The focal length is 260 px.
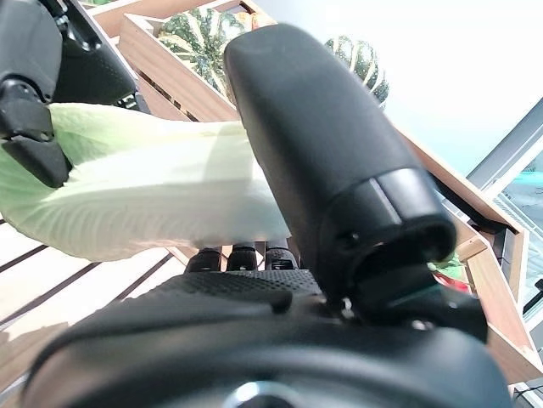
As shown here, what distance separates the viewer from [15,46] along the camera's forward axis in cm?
13.8

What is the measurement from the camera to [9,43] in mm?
137

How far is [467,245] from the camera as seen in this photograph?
67.2 cm

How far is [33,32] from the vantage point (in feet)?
0.489

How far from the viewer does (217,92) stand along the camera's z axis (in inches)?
16.92

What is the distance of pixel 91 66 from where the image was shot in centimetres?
20.1

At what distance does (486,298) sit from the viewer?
54.7cm
